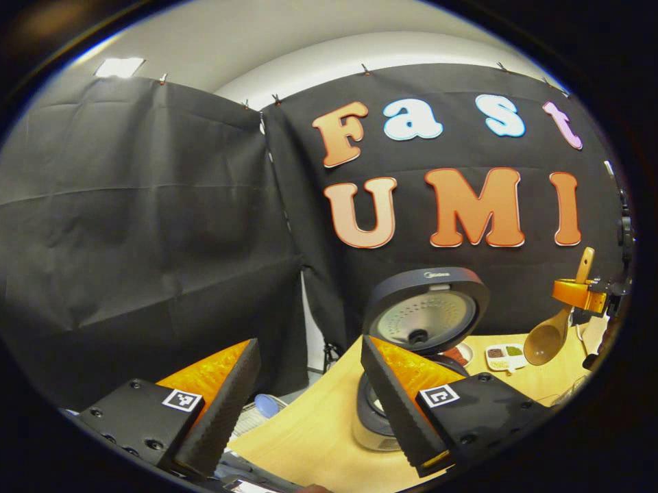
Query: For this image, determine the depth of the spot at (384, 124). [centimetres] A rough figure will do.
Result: 74
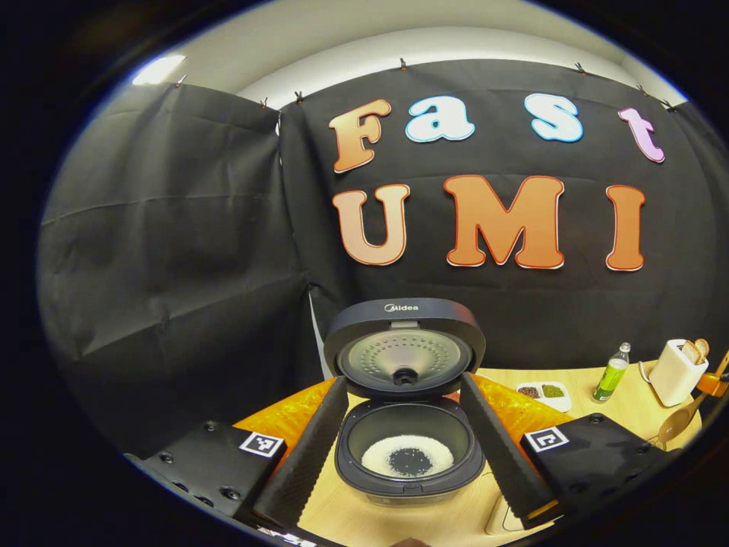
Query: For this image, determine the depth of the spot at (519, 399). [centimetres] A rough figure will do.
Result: 9
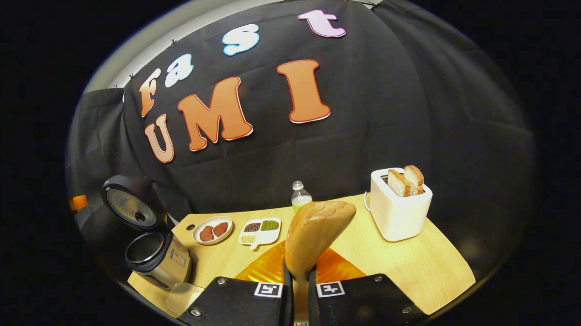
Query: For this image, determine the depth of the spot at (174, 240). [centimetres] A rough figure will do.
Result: 36
